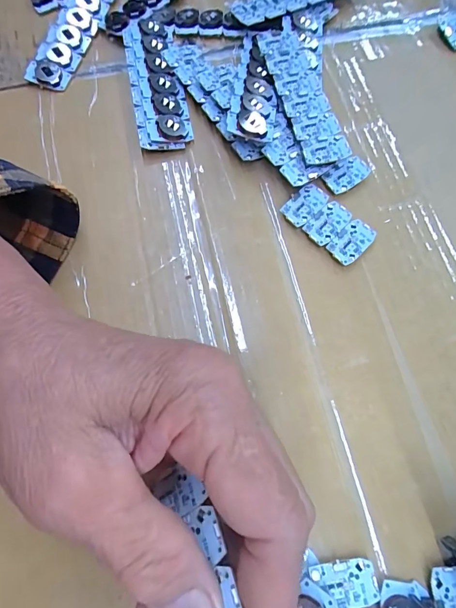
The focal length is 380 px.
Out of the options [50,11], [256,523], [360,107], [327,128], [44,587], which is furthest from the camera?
[50,11]

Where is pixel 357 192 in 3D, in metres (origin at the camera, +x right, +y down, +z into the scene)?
(0.081, -0.070, 0.239)

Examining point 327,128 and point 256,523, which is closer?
point 256,523

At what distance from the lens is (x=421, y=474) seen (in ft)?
0.612

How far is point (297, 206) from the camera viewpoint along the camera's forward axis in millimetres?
231

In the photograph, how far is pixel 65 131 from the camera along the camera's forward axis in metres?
0.259

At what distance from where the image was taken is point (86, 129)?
25.9 cm

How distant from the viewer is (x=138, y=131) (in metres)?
0.247

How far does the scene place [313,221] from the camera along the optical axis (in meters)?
0.228

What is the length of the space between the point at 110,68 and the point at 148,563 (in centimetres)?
30.6

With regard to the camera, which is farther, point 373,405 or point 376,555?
point 373,405

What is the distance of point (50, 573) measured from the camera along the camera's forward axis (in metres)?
0.174

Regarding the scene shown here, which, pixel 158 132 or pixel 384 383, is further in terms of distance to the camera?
pixel 158 132

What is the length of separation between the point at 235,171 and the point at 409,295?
0.132 meters

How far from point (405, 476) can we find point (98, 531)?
5.95 inches

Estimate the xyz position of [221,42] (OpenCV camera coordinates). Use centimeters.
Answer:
(-0.5, -19.5, 28.4)

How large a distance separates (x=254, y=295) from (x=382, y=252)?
82mm

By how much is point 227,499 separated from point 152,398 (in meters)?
0.035

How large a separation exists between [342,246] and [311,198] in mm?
36

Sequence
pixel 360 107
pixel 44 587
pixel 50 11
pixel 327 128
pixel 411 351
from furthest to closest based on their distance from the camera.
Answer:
pixel 50 11
pixel 360 107
pixel 327 128
pixel 411 351
pixel 44 587

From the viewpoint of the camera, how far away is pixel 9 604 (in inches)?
6.69

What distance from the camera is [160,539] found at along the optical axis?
0.105 m

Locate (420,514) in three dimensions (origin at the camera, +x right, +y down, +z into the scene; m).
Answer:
(0.092, 0.100, 0.181)
